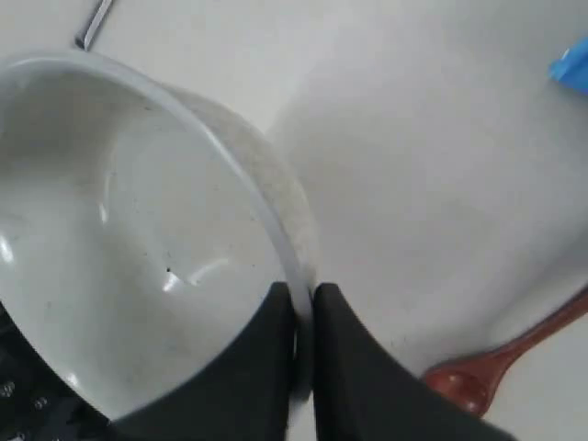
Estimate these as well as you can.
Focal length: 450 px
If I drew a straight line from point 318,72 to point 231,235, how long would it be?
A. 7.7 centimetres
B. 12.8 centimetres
B
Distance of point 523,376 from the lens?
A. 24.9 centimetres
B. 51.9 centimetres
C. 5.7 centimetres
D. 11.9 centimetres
A
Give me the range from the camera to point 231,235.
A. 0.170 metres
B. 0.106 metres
A
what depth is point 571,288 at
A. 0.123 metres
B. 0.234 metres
B
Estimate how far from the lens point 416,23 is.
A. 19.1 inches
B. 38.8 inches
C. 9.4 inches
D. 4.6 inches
C
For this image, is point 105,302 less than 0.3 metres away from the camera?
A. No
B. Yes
B
